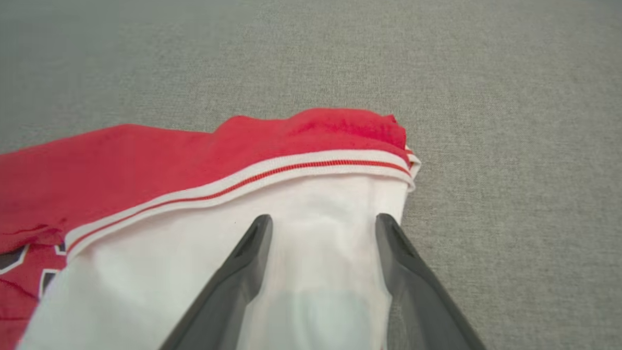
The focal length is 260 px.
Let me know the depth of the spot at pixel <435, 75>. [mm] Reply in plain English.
Seen from the camera, the spot at pixel <435, 75> lies at a depth of 175 mm.
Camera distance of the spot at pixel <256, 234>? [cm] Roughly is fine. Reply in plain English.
The spot at pixel <256, 234> sits 9 cm from the camera.
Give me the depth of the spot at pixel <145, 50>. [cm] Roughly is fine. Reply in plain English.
The spot at pixel <145, 50> has a depth from the camera of 21 cm.
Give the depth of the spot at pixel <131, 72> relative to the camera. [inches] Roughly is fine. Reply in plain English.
The z-distance from the camera to the spot at pixel <131, 72> is 8 in.
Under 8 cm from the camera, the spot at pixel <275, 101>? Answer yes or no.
no
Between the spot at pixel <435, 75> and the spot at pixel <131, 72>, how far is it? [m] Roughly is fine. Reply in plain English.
The distance separating the spot at pixel <131, 72> and the spot at pixel <435, 75> is roughly 0.22 m.
